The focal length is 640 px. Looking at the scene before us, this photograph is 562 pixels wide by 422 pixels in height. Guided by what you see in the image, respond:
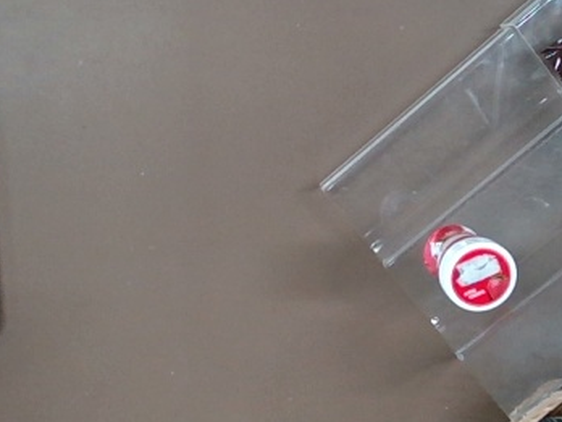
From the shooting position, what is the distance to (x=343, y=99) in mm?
604

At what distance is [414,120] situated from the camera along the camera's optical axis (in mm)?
600

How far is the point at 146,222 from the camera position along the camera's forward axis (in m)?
0.628

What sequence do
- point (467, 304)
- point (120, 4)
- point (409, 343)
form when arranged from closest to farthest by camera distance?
point (467, 304), point (120, 4), point (409, 343)

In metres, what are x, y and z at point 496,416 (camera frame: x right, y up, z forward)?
(0.221, -0.211, 0.654)

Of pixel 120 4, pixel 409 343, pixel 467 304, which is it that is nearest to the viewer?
pixel 467 304

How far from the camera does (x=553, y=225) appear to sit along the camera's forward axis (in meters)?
0.617

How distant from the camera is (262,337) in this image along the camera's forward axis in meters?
0.642

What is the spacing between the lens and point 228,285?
0.635 meters

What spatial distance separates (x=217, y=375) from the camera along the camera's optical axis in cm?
65.2

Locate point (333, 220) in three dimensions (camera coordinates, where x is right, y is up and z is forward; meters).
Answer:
(0.051, -0.010, 0.623)

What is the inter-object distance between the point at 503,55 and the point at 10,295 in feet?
1.729

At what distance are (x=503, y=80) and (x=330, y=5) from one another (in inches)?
6.74

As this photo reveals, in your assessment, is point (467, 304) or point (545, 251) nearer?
point (467, 304)

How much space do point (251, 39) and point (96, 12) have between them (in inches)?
5.70

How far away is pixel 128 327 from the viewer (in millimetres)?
646

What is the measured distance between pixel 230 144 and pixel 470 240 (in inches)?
10.49

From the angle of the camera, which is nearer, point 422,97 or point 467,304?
point 467,304

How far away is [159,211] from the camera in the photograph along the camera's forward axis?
24.64 inches

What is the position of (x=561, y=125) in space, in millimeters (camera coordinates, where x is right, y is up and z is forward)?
(258, 79, 600)

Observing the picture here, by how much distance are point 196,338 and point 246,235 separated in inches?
4.72

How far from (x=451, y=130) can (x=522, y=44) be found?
0.095 metres
